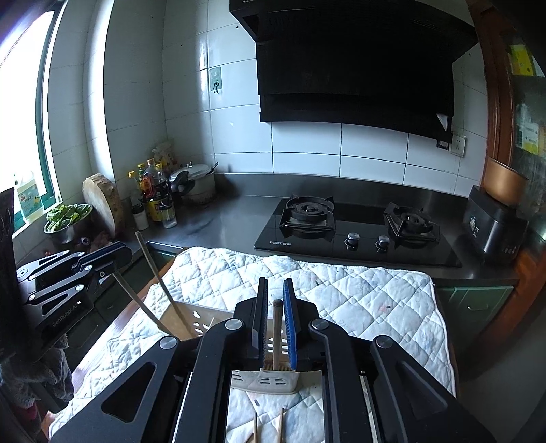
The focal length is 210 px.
**Question:** Which sits further from the lens, the quilted cloth at (358, 293) or the spot at pixel (344, 72)?
**Answer:** Looks like the spot at pixel (344, 72).

**Question:** depth from camera for the spot at pixel (163, 202)
**Answer:** Approximately 78.7 cm.

**Question:** Depth to the holder at (262, 378), please.
**Answer:** 23.5 cm, roughly.

**Question:** Is it more than 70 cm from the camera to the spot at pixel (185, 198)?
**Answer:** yes

**Question:** Range to the spot at pixel (100, 307)?
**Answer:** 50.0 cm, roughly.

**Question:** Depth estimate for the spot at pixel (222, 119), please.
**Answer:** Maybe 94.1 cm.

